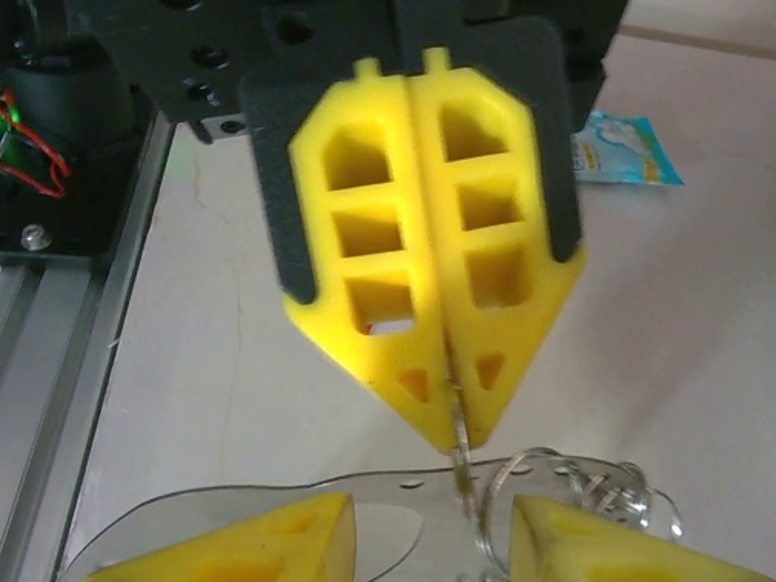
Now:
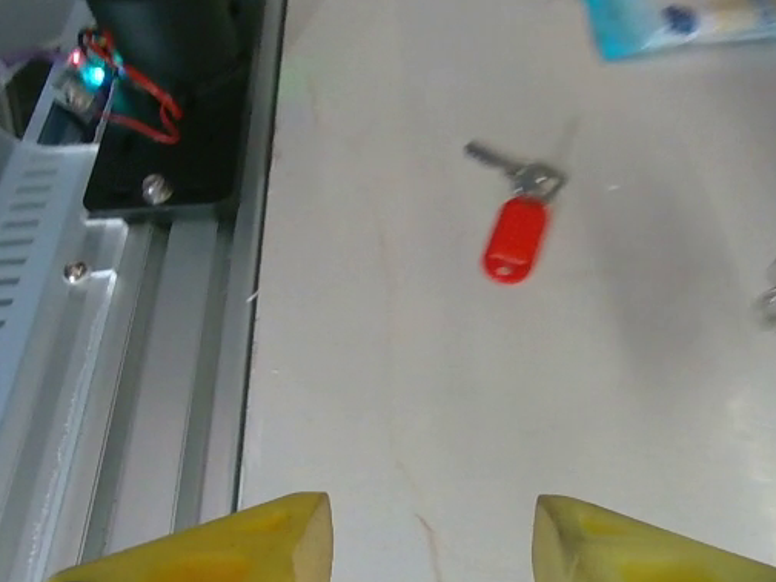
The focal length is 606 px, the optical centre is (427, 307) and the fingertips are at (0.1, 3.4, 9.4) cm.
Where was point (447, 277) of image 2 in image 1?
[292, 339]
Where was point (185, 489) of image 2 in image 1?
[21, 509]
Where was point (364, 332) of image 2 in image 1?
[212, 382]
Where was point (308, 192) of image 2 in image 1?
[180, 257]
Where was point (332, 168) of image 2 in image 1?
[206, 238]
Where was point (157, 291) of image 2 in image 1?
[21, 329]
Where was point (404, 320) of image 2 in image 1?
[248, 373]
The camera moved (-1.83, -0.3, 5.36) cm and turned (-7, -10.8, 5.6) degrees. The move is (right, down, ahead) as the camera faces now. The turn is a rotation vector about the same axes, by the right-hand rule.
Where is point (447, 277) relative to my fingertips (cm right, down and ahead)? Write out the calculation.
In image 1: (292, 339)
Lens distortion: small
Without the rotation = (292, 339) rotated by (7, 10.8, -5.6) degrees = (408, 272)
Disparity in x = 408 - 447 = -39 px
Pixels from centre = 408 - 427 = -19 px
Depth = (focal length * move right - pixels from centre * move ahead) / disparity = (606 * (-1.83) - (-19) * 5.36) / (-39) = (-1108.98 - (-101.84)) / (-39) = -1007.14 / (-39) = 25.8 cm
Right of the camera = (x - centre x) * depth / focal length = (447 - 427) * 25.8 / 606 = 0.9 cm
Down from the camera = (y - centre y) * depth / focal length = (277 - 307) * 25.8 / 606 = -1.3 cm
From the fingertips = (right, down, depth) - fingertips = (0.9, -1.3, 25.8) - (0.1, 3.4, 9.4) = (0.8, -4.7, 16.4) cm
Would the fingertips close on that exact spot? no
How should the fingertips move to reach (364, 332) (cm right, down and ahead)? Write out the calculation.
In image 1: (212, 382)
Lens distortion: small, but the parallax is too slight for a reliable depth
Depth ~ 24.5 cm
Right of the camera = (x - centre x) * depth / focal length = (364 - 427) * 24.5 / 606 = -2.5 cm
Down from the camera = (y - centre y) * depth / focal length = (332 - 307) * 24.5 / 606 = 1.0 cm
From the fingertips = (right, down, depth) - fingertips = (-2.5, 1.0, 24.5) - (0.1, 3.4, 9.4) = (-2.6, -2.4, 15.1) cm
Would the fingertips close on that exact spot? no
